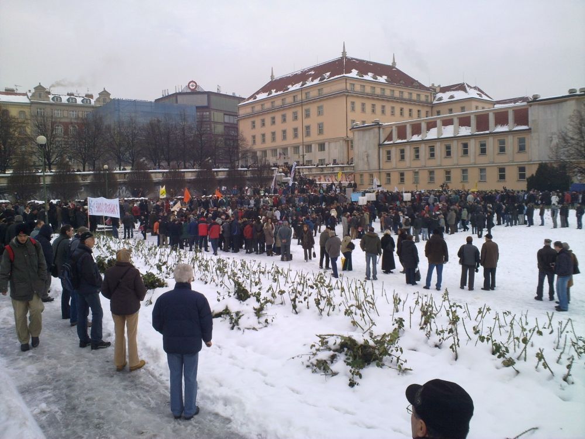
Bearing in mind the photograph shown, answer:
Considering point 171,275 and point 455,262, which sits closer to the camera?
point 171,275

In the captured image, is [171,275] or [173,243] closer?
[171,275]

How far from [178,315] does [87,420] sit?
1.83 metres

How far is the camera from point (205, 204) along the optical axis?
3347 centimetres

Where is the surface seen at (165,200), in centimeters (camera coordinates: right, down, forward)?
(-1044, -156, 3538)

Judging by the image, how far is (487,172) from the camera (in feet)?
170

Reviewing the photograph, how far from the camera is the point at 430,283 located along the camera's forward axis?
47.5 feet

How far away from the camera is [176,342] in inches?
208

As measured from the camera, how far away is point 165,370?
22.5 feet

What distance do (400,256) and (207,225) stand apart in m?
10.3

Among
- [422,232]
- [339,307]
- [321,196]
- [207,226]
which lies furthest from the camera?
[321,196]

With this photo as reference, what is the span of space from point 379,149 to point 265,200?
2994 centimetres

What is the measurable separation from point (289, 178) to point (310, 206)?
16.3 meters

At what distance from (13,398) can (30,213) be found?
1964cm

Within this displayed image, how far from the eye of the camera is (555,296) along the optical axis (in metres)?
13.3

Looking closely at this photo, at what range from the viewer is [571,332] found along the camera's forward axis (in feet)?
27.3

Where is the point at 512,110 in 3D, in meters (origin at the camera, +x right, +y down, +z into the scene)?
(25.25, -12.47, 49.56)

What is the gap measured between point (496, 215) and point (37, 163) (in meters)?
62.8

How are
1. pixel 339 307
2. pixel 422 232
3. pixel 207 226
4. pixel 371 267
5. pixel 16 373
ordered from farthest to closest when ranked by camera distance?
pixel 422 232, pixel 207 226, pixel 371 267, pixel 339 307, pixel 16 373

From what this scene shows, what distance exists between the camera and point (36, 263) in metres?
7.77

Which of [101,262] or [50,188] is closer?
[101,262]

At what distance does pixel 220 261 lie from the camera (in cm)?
1280

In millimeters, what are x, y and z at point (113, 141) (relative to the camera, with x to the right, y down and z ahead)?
(-26554, -11517, 64062)
